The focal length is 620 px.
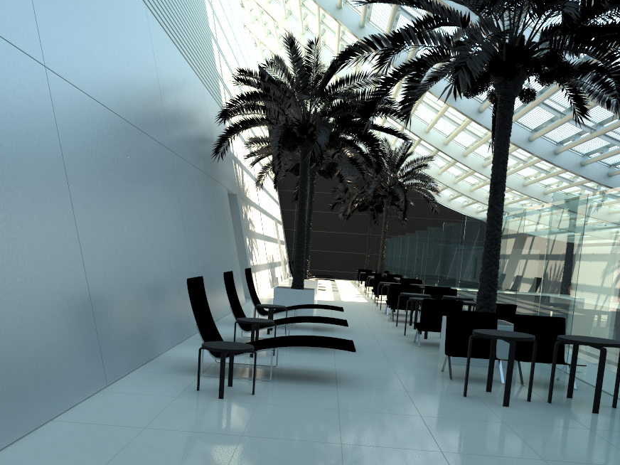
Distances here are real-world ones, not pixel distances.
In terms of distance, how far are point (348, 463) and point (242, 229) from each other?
15.6m

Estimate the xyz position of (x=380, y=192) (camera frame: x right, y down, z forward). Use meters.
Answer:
(3.23, -1.79, 29.57)

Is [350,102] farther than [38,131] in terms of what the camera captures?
Yes

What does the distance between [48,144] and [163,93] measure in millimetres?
5867

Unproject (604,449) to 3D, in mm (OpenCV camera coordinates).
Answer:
(2585, 1889, 5291)

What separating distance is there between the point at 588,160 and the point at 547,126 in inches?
84.8

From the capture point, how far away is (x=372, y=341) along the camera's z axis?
1131 centimetres

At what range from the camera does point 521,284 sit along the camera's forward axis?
469 inches

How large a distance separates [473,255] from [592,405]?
26.6 ft

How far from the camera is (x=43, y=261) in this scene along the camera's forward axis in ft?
17.9

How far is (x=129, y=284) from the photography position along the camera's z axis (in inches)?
303

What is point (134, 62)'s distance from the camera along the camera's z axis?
1006 centimetres

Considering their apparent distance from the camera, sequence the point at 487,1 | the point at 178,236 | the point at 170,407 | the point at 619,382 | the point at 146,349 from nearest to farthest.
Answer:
the point at 170,407
the point at 619,382
the point at 146,349
the point at 487,1
the point at 178,236

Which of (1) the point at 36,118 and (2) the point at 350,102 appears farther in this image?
(2) the point at 350,102

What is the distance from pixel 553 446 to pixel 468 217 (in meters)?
10.1

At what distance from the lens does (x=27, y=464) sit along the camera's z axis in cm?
393

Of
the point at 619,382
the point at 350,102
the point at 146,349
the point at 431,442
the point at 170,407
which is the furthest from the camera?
the point at 350,102

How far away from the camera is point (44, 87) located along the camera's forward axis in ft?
20.8

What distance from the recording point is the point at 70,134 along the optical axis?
22.2 feet

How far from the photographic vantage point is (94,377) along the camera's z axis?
6.03 metres

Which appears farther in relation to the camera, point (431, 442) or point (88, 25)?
point (88, 25)

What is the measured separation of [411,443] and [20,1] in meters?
5.43

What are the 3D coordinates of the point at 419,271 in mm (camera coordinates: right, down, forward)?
(4118, 1474, 23487)
